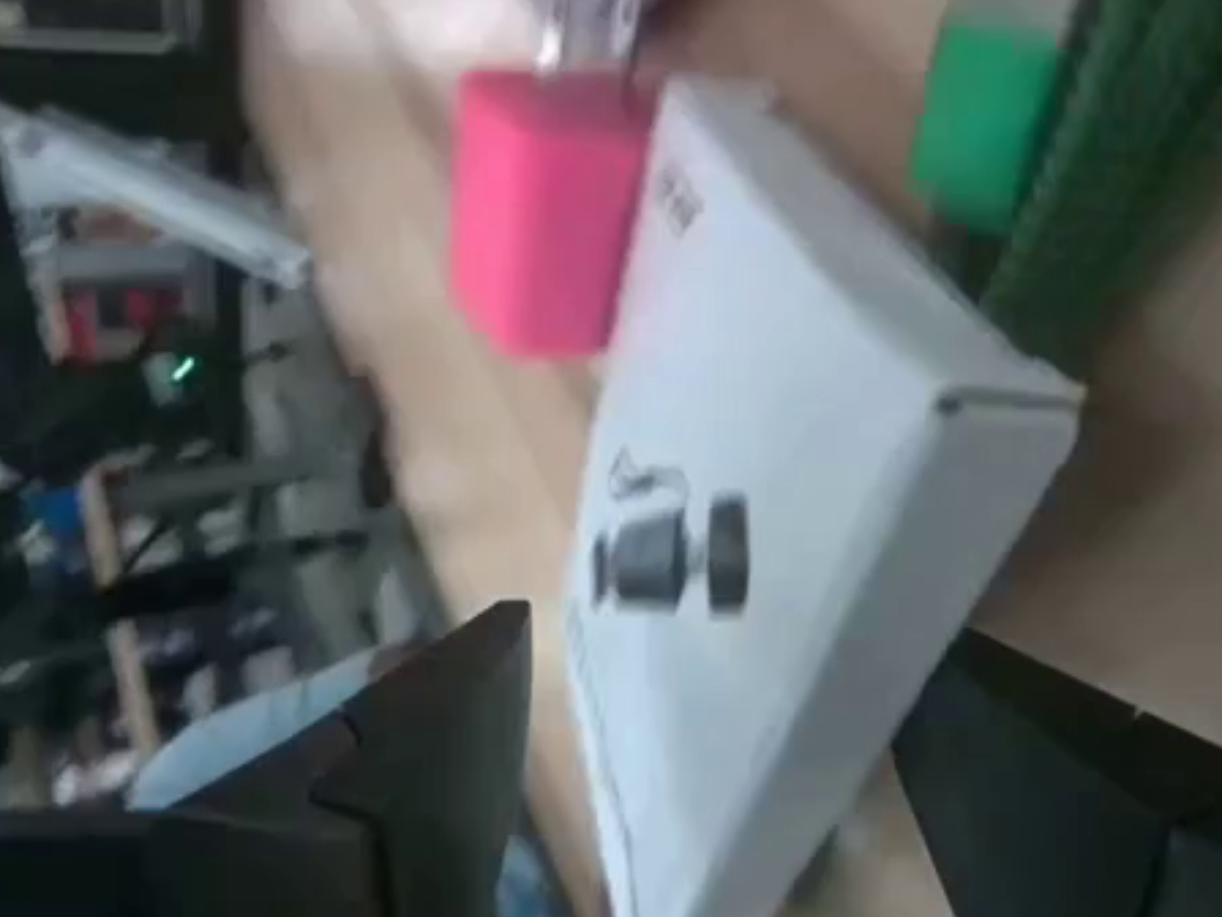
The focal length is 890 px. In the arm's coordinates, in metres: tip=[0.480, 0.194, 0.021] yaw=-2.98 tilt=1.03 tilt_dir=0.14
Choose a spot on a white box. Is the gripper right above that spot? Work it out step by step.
White box: pixel (833, 432)
Where the gripper would land: (706, 631)
Gap right in the picture ≈ 0.024 m
Gap up in the picture ≈ 0.033 m
Picture right, in the arm's axes = (cos(yaw), sin(yaw)) = (cos(-2.98), sin(-2.98)) = (-0.987, -0.161)
Picture up, in the arm's axes = (-sin(yaw), cos(yaw)) = (0.161, -0.987)
Move = gap right × picture right + gap up × picture up = 0.024 × (-0.987, -0.161) + 0.033 × (0.161, -0.987) = (-0.018, -0.036) m
Target = tip + move = (0.480, 0.194) + (-0.018, -0.036) = (0.462, 0.158) m
Length of the move = √((-0.018)² + (-0.036)²) = 0.040 m
Lined up (within 0.02 m)? 0.040 ≥ 0.02, so no
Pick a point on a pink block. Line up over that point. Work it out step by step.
Pink block: pixel (555, 129)
Where the gripper would land: (706, 631)
Gap right in the picture ≈ -0.042 m
Gap up in the picture ≈ 0.060 m
Picture right, in the arm's axes = (cos(yaw), sin(yaw)) = (cos(-2.98), sin(-2.98)) = (-0.987, -0.161)
Picture up, in the arm's axes = (-sin(yaw), cos(yaw)) = (0.161, -0.987)
Move = gap right × picture right + gap up × picture up = -0.042 × (-0.987, -0.161) + 0.060 × (0.161, -0.987) = (0.051, -0.052) m
Target = tip + move = (0.480, 0.194) + (0.051, -0.052) = (0.531, 0.142) m
Length of the move = √(0.051² + (-0.052)²) = 0.073 m
Lined up already (within 0.02 m)? 0.073 ≥ 0.02, so no
